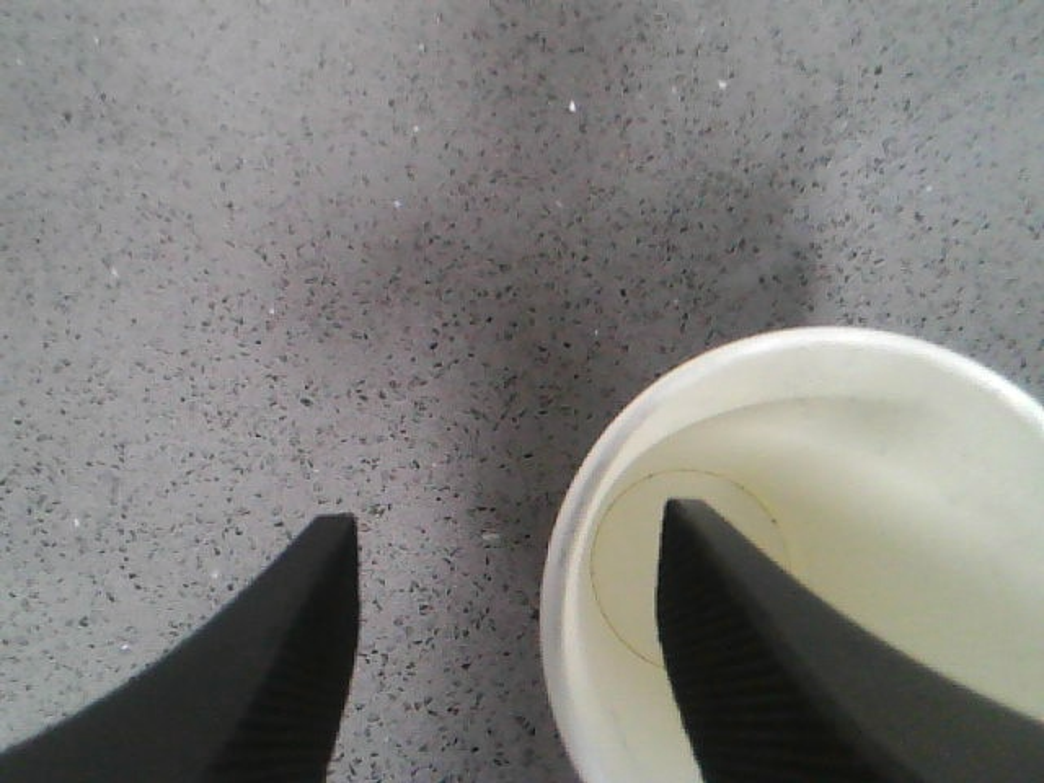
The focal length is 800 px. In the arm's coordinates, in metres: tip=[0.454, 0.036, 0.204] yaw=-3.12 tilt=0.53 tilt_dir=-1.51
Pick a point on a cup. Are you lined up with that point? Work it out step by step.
Cup: at (875, 457)
Where the gripper would land: (505, 516)
Error right in the picture ~ 0.074 m
Error up in the picture ~ 0.016 m
Picture right, in the arm's axes = (cos(yaw), sin(yaw)) = (cos(-3.12), sin(-3.12)) = (-1.000, -0.022)
Picture up, in the arm's axes = (-sin(yaw), cos(yaw)) = (0.022, -1.000)
Move = error right * picture right + error up * picture up = 0.074 * (-1.000, -0.022) + 0.016 * (0.022, -1.000) = (-0.074, -0.018) m
Goal = tip + move = (0.454, 0.036) + (-0.074, -0.018) = (0.380, 0.018) m
Distance to move = sqrt((-0.074)**2 + (-0.018)**2) = 0.076 m
Lined up (within 0.02 m)? 0.076 >= 0.02, so no
